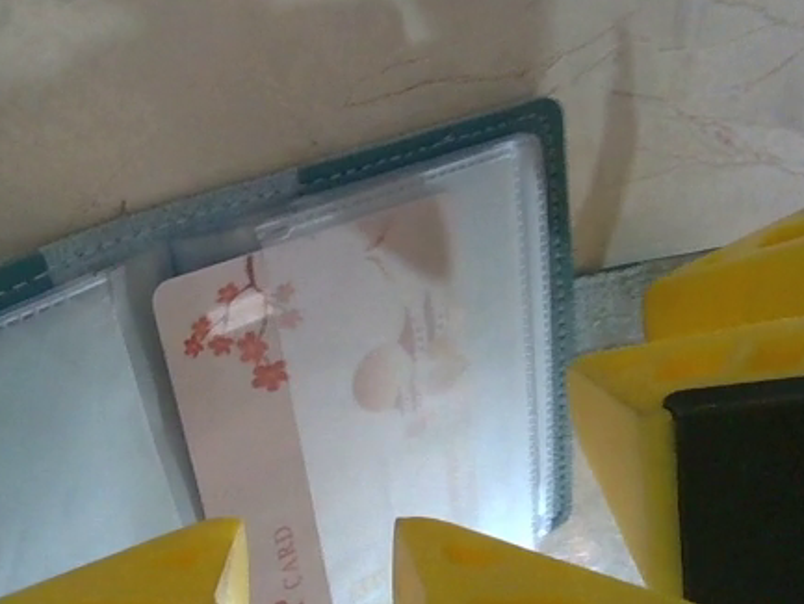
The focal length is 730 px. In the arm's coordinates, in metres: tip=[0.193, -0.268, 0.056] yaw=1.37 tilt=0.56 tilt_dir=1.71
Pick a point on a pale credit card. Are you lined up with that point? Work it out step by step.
Pale credit card: at (290, 391)
Spot straight below the gripper: (227, 458)
Offset right in the picture ≈ 0.013 m
Offset up in the picture ≈ 0.009 m
Picture right, in the arm's axes = (cos(yaw), sin(yaw)) = (cos(1.37), sin(1.37)) = (0.199, 0.980)
Picture up, in the arm's axes = (-sin(yaw), cos(yaw)) = (-0.980, 0.199)
Move = offset right * picture right + offset up * picture up = 0.013 * (0.199, 0.980) + 0.009 * (-0.980, 0.199) = (-0.006, 0.015) m
New position = tip + move = (0.193, -0.268) + (-0.006, 0.015) = (0.187, -0.253) m
Distance to move = sqrt((-0.006)^2 + 0.015^2) = 0.016 m
Lined up (within 0.02 m)? 0.016 < 0.02, so yes
